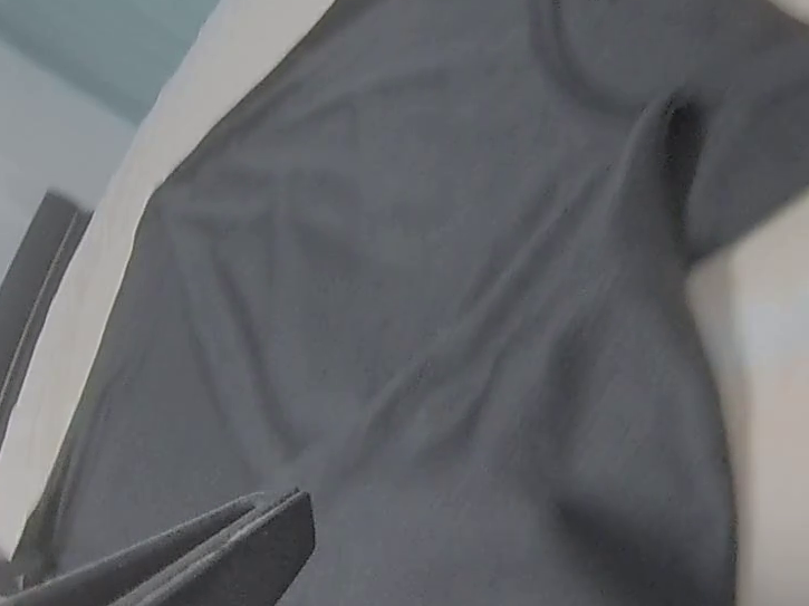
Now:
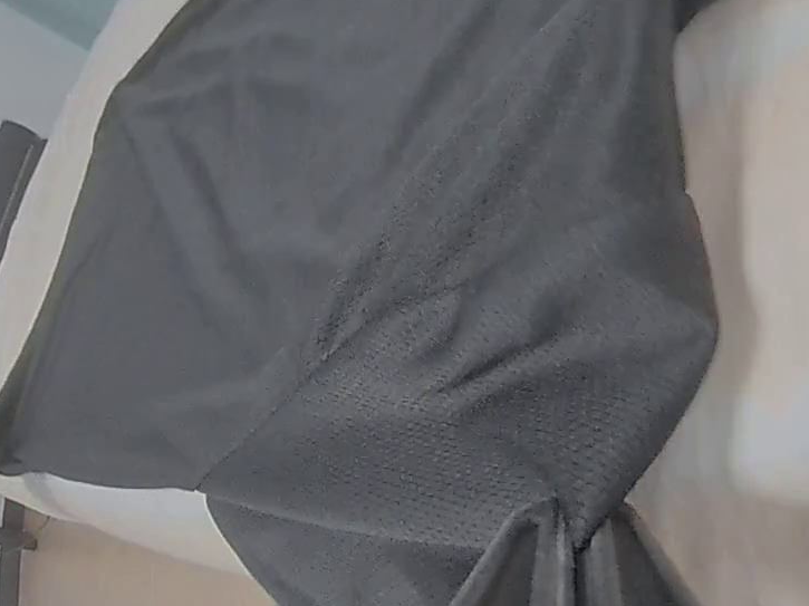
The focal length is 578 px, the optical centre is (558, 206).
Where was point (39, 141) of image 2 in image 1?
[82, 215]
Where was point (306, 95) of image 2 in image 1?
[352, 254]
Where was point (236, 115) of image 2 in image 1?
[278, 258]
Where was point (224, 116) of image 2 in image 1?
[267, 256]
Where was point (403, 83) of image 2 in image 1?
[456, 264]
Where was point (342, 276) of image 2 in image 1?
[394, 481]
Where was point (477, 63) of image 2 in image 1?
[537, 258]
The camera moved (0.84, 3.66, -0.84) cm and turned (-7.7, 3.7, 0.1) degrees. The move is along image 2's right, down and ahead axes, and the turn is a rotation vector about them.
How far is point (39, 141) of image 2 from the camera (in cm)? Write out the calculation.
Match in image 1: (82, 215)
Lens distortion: too large to triangulate
Depth ~ 185.8 cm
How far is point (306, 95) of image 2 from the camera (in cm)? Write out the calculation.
Match in image 1: (352, 254)
Lens distortion: too large to triangulate
Depth ~ 23.4 cm
